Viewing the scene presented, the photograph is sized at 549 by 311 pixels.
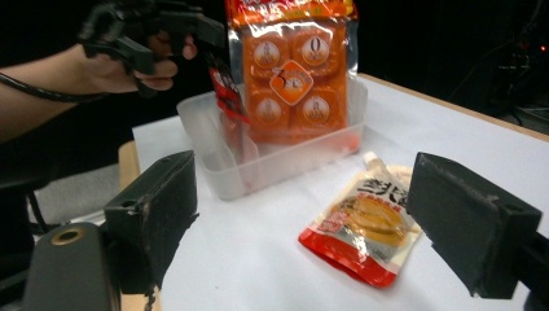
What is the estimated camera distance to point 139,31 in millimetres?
305

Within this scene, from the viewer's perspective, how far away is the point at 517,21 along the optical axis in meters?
1.338

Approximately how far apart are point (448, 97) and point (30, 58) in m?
1.849

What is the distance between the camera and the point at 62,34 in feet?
3.287

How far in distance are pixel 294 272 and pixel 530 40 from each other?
191.4 cm

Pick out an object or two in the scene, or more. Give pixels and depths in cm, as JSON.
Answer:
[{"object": "pouch", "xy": [369, 227], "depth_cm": 26.6}]

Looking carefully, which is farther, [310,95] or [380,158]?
[310,95]

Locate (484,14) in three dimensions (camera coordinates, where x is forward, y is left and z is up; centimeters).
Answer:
(122.4, -92.4, 61.3)

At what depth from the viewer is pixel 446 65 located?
1413mm

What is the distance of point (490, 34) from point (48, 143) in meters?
2.036

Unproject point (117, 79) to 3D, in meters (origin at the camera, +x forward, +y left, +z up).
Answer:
(0.367, 0.206, 0.099)

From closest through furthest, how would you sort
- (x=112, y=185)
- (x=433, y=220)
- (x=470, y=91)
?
(x=433, y=220) < (x=470, y=91) < (x=112, y=185)

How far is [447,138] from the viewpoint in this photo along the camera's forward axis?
1.338 feet

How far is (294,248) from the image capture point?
280mm

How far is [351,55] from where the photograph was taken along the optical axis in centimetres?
38.6

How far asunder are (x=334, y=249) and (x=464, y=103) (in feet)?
5.032

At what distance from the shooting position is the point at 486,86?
134.0 cm

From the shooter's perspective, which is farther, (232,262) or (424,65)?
(424,65)
